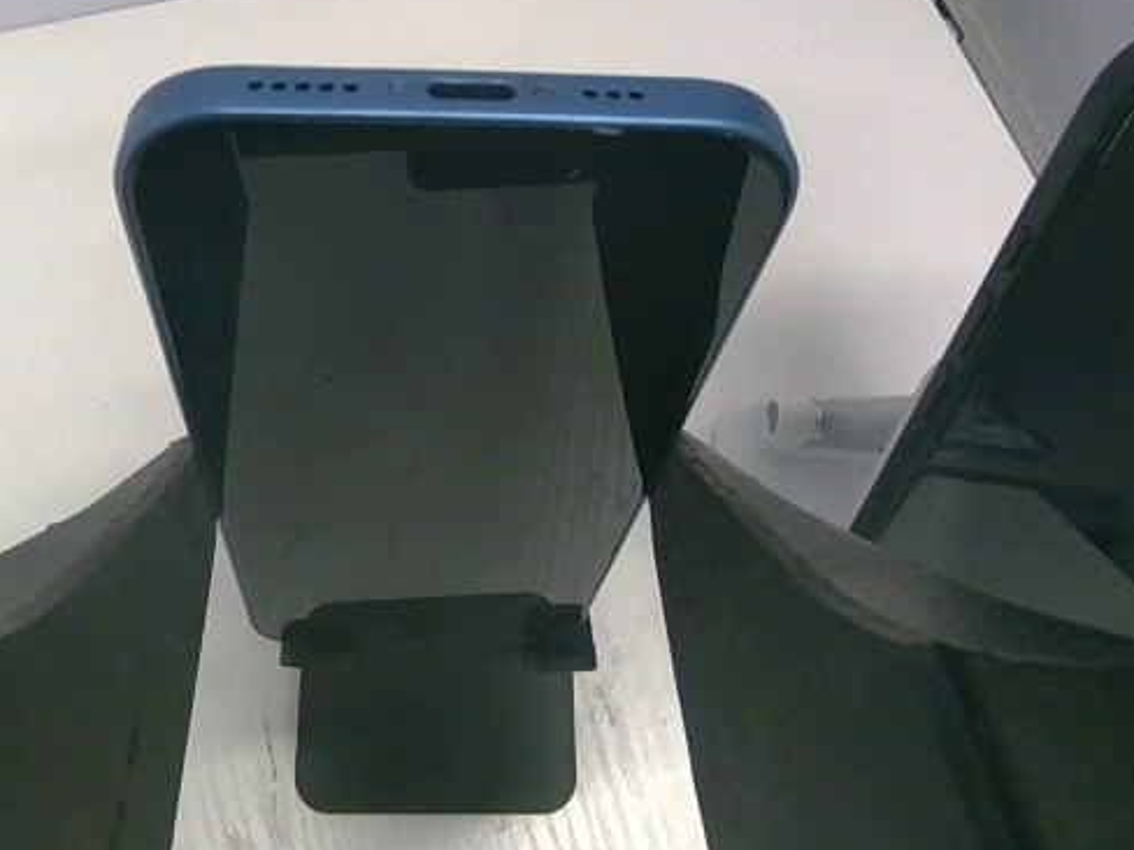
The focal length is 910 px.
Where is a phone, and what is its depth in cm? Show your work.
Pixel: (447, 296)
Endpoints: (166, 351), (714, 351)
Span in the image = 714 - 166 = 548 px
Physical span ~ 7.0 cm
Distance from the camera = focal length * physical span / span in the image = 910 * 7.0 / 548 = 11.6 cm
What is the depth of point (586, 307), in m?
0.109
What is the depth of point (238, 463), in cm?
13.6
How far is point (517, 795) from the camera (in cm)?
22.4
